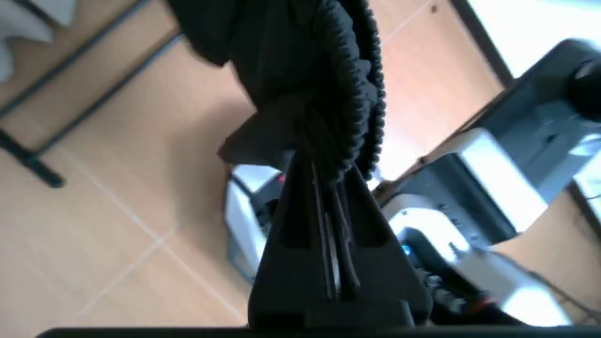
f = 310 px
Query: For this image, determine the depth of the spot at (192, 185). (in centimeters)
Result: The depth is 120.7cm.
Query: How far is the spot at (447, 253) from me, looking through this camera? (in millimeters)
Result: Somewhere near 406mm.
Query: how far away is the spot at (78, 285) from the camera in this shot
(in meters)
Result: About 1.128m from the camera.
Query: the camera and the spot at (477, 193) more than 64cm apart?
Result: no
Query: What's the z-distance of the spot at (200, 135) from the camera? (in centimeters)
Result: Around 120.3cm.
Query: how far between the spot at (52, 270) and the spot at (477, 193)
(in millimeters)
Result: They're about 1361mm apart.
